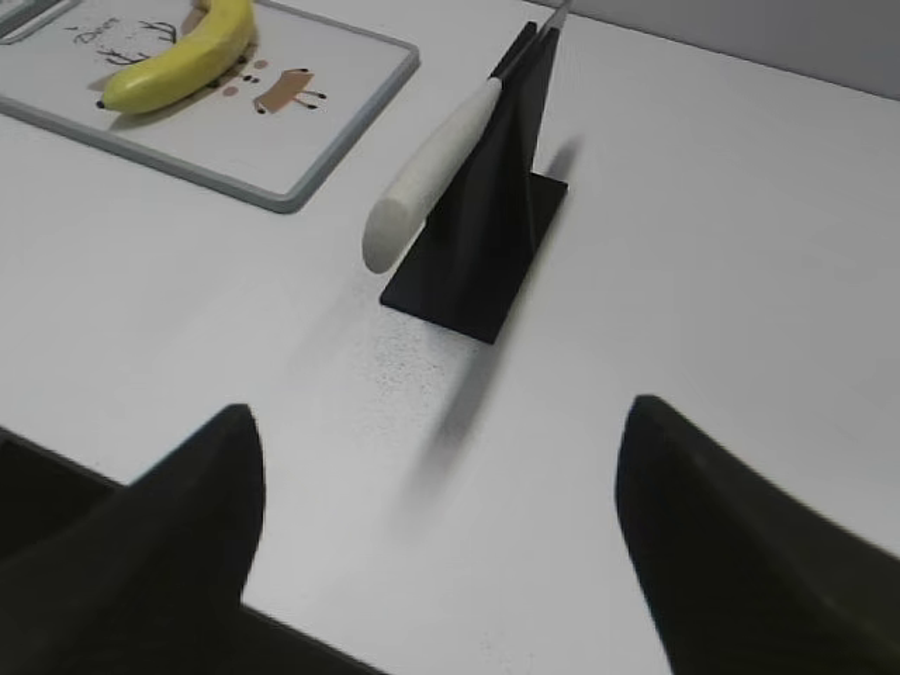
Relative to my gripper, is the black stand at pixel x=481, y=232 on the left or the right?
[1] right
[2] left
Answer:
[1] right
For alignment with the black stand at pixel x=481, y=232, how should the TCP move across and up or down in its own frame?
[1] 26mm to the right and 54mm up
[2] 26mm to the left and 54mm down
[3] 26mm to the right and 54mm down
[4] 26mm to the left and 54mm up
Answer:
[3] 26mm to the right and 54mm down
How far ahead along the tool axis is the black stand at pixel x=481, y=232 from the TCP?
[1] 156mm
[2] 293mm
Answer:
[2] 293mm
